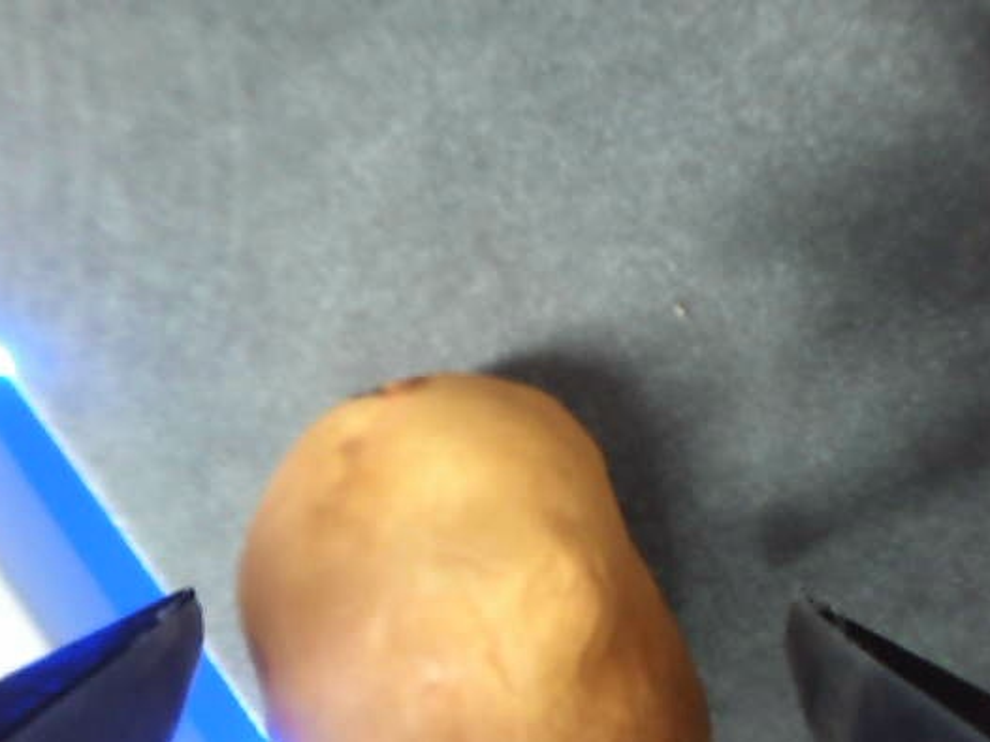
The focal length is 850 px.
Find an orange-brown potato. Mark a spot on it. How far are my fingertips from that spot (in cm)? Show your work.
Where the fingertips would meet: pixel (511, 613), depth ≈ 13.4 cm
Orange-brown potato: pixel (479, 669), depth ≈ 8.9 cm
Ahead = object depth − fingertip depth = 8.9 − 13.4 = -4.5 cm
Right of the fingertips ≈ -0.3 cm
Down from the fingertips ≈ -0.3 cm
Distance = √(ahead² + right² + down²) = √((-4.5)² + (-0.3)² + (-0.3)²) = 4.5 cm
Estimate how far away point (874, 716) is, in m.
0.110
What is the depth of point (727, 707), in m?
0.154
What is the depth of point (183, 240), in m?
0.147
